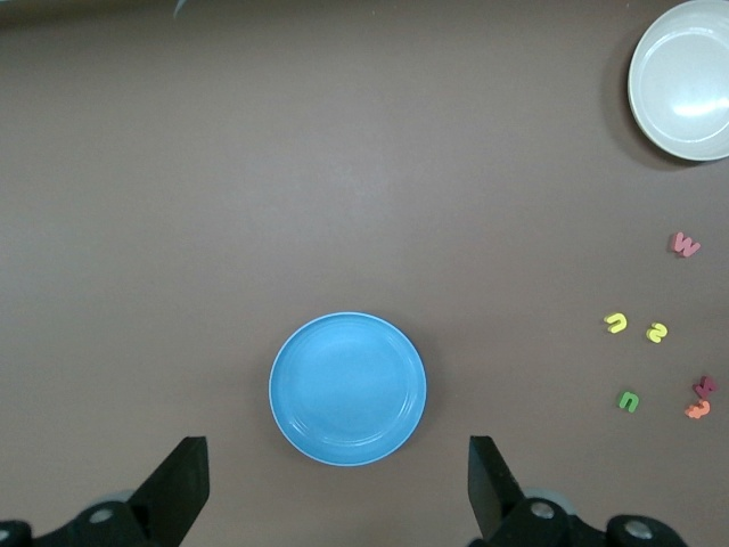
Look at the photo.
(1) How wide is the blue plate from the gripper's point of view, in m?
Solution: approx. 0.197 m
